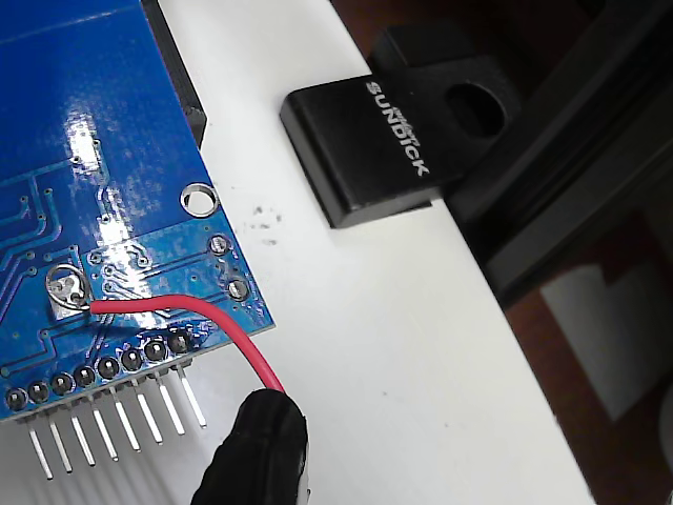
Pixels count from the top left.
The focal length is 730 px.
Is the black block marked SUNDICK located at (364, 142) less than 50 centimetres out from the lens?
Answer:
yes
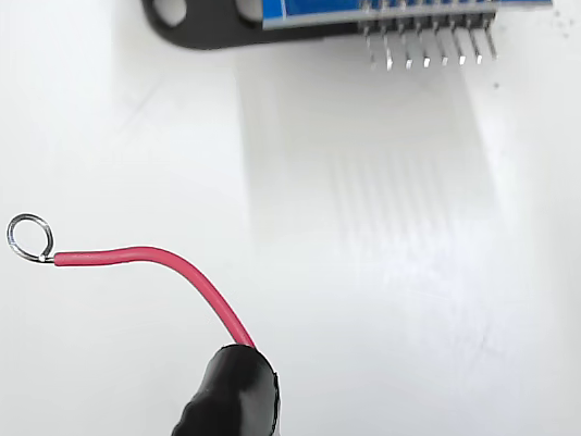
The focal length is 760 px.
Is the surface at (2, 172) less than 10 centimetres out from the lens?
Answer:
no
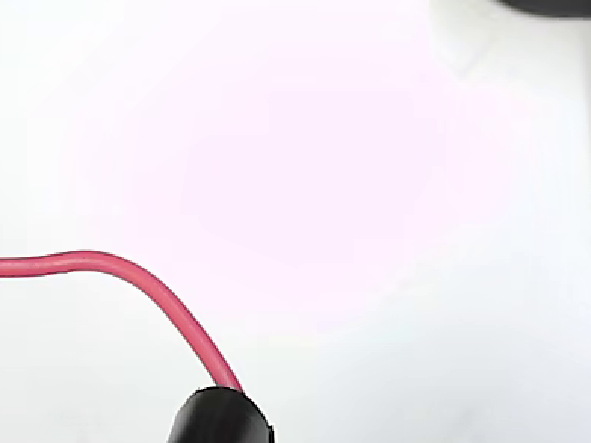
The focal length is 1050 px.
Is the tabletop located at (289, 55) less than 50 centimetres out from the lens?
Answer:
yes
